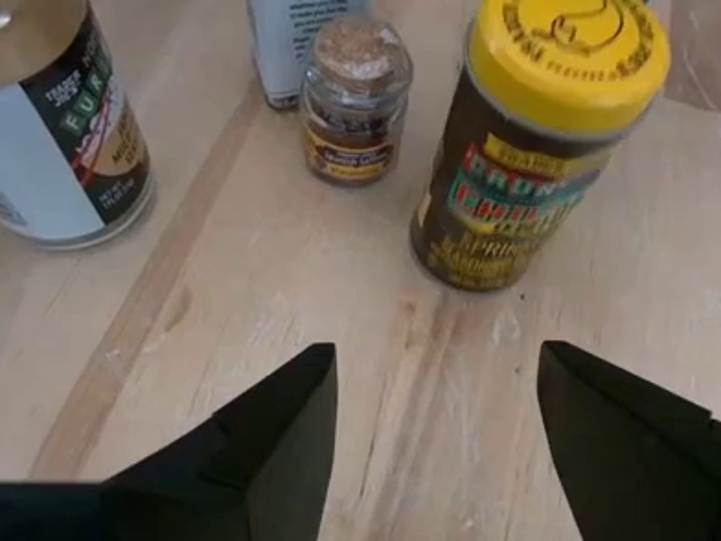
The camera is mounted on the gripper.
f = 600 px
Operator: What's the camera depth reading for the spot at (24, 23)?
Robot: About 14.7 cm.
Operator: Is the spot at (497, 241) less than 10 cm away from where the picture was taken?
Robot: No.
Operator: Say the depth of the spot at (127, 385).
Robot: About 21.8 cm.
Operator: Note to self: check how much farther the spot at (607, 308) is from the camera than the spot at (549, 212).
Robot: About 6.3 cm.
Operator: Is distance camera to the spot at (701, 306) smaller than 10 cm?
Robot: No.
Operator: The spot at (78, 276) — depth?
Robot: About 23.6 cm.
Operator: How far apart are the spot at (607, 308) and the spot at (127, 385) in real space, point to point?
Robot: About 20.0 cm.
Operator: How far are the spot at (497, 241) and the spot at (549, 212) from each other?
Robot: About 2.3 cm.
